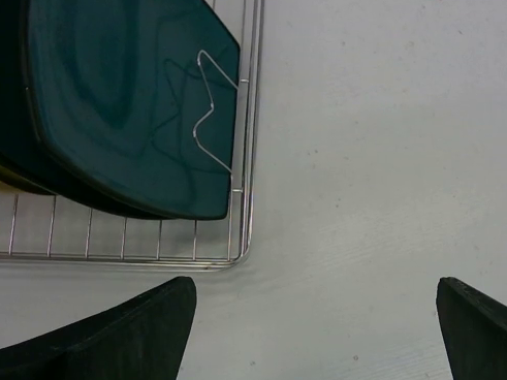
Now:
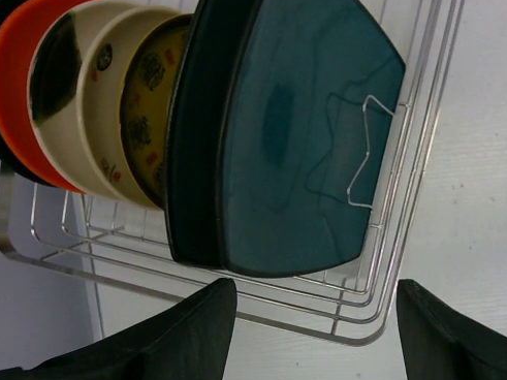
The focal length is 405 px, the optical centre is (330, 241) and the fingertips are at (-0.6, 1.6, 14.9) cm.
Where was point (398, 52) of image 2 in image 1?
[233, 37]
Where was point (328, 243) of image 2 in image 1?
[187, 194]
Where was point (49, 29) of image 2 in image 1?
out of view
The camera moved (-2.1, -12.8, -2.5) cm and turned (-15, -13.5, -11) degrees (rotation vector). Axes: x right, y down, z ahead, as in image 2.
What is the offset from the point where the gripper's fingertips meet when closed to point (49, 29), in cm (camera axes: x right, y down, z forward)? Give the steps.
Same point in image 1: out of view, so can't triangulate
Estimated depth ~ 25.6 cm
Right of the camera ~ -18.0 cm
Down from the camera ~ -13.6 cm
Offset = (right, down, depth) - fingertips = (-18.0, -13.6, 25.6) - (-0.6, 1.6, 14.9) = (-17.4, -15.2, 10.7) cm
Between the fingers? no
